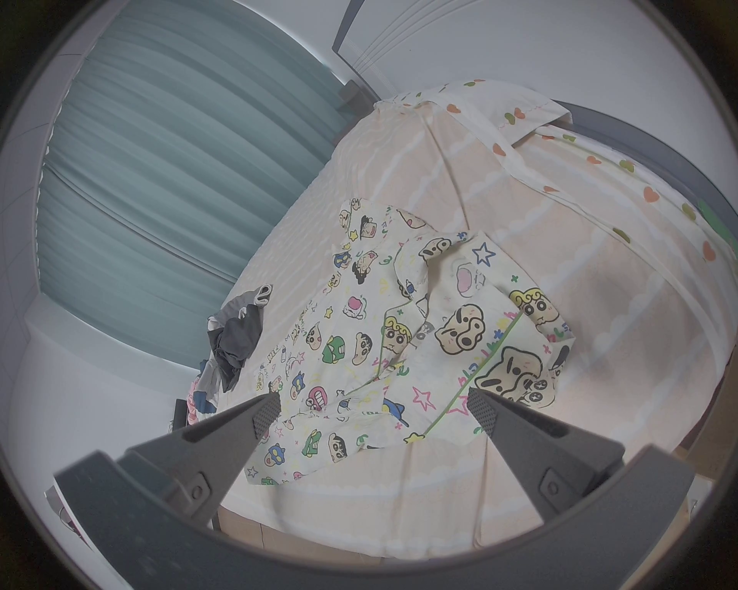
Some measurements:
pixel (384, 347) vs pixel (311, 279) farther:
pixel (311, 279)
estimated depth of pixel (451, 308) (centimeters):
21.2
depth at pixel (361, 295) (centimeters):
31.8
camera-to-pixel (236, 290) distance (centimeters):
127.7
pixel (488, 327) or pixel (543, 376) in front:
pixel (543, 376)
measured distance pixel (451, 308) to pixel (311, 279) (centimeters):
37.4
